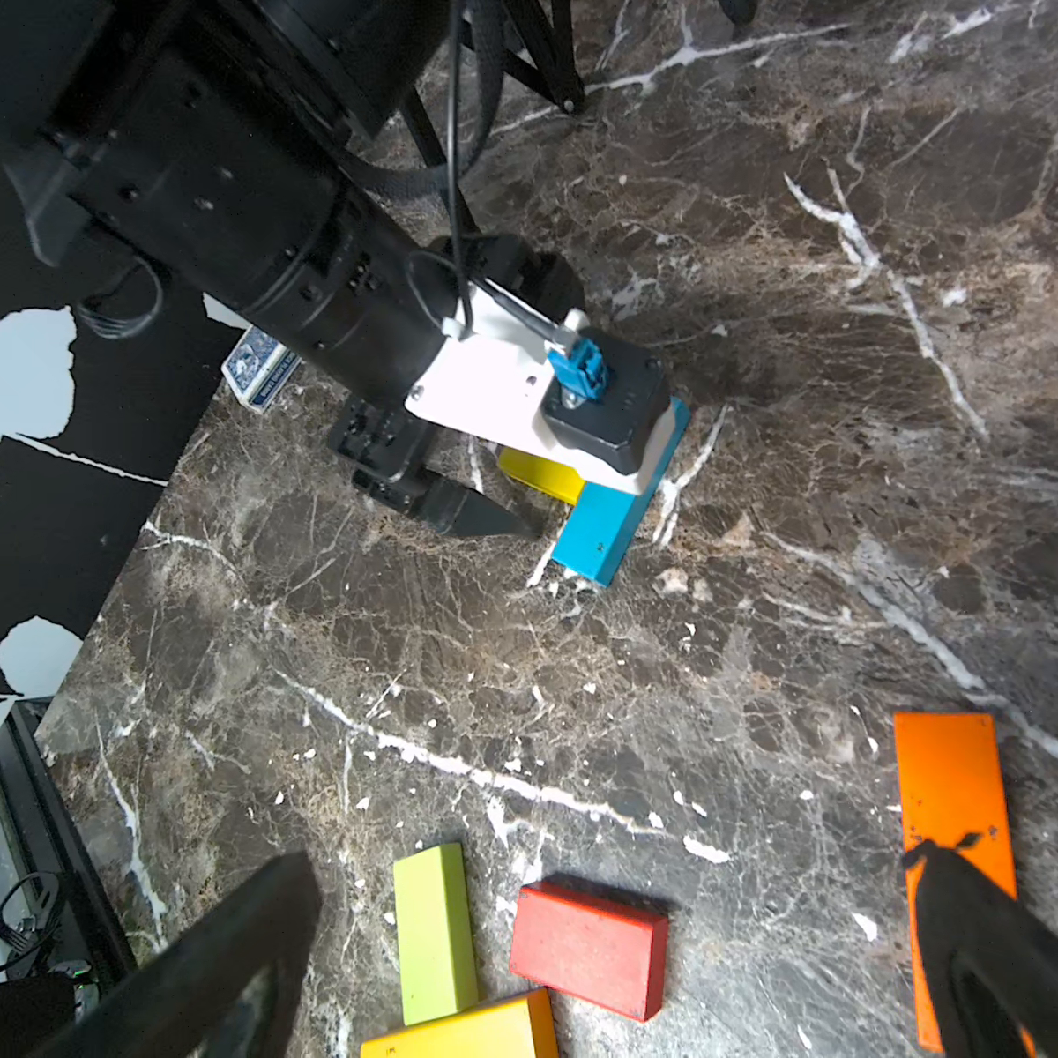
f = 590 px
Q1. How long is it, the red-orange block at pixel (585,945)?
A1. 62mm

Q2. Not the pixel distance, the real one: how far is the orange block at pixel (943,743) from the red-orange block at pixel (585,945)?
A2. 146mm

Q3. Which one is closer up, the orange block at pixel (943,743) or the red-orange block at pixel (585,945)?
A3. the orange block

